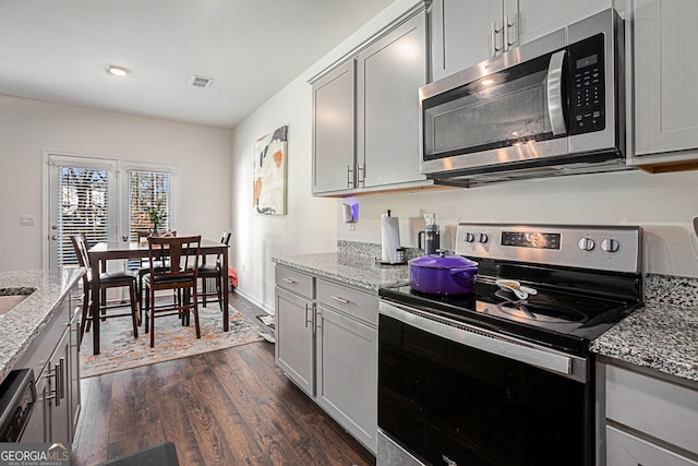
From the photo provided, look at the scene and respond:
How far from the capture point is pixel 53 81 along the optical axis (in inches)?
151

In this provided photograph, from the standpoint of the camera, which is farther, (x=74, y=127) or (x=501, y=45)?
(x=74, y=127)

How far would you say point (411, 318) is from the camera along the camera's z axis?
1.39 meters

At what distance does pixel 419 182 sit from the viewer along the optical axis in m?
1.89

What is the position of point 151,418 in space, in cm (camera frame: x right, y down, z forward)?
(-117, 109, 214)

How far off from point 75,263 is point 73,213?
2.14ft

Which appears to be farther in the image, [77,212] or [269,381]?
[77,212]

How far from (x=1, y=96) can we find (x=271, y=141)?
3158 mm

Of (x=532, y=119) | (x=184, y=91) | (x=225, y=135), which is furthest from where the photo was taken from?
(x=225, y=135)

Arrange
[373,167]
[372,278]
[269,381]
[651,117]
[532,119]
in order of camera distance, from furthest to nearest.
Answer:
[269,381]
[373,167]
[372,278]
[532,119]
[651,117]

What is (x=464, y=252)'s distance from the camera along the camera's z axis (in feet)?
6.01

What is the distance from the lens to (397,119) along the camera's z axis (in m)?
2.01

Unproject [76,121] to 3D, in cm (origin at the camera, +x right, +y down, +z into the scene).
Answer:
(-351, -143, 468)

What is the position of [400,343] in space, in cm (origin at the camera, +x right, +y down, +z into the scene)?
(21, 44, 146)

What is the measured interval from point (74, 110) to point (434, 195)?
4.94m

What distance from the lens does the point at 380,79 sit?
2137 mm

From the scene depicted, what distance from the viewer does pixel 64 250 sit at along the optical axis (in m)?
4.64

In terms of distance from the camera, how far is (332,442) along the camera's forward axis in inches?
75.4

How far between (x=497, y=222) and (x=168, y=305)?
4.46 metres

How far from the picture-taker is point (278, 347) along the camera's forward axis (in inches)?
103

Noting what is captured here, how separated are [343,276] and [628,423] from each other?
48.5 inches

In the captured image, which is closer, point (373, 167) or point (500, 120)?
point (500, 120)

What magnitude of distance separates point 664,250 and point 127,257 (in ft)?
12.5
